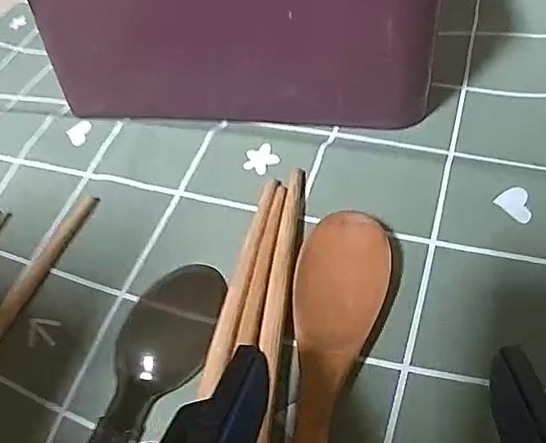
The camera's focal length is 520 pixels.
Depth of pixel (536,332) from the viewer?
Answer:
14.1 cm
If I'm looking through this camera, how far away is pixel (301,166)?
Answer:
20.0 cm
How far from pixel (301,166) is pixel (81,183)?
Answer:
9.8 cm
